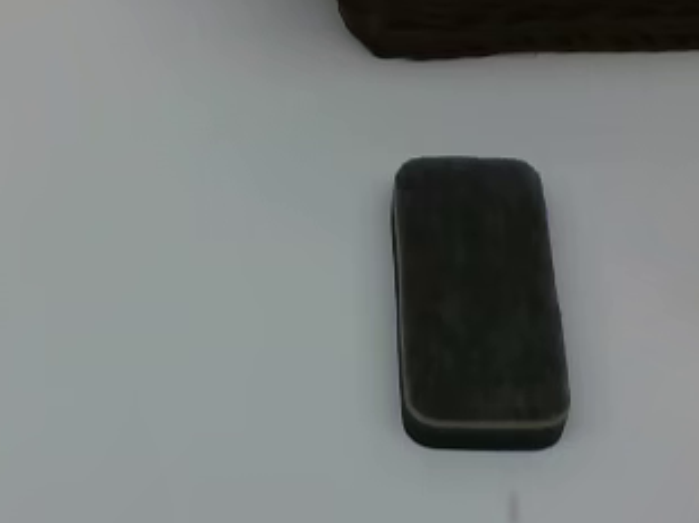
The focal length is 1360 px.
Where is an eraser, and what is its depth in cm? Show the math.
Pixel: (481, 298)
Opposite edges: (397, 308), (557, 299)
Size in the image = sqrt((557 - 397)**2 + (308 - 299)**2) = 160 px
True size ~ 5.1 cm
Distance from the camera = focal length * true size / size in the image = 1360 * 5.1 / 160 = 43.3 cm
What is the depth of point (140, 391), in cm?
44.1
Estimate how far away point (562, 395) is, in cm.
41.6
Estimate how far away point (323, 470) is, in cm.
42.3
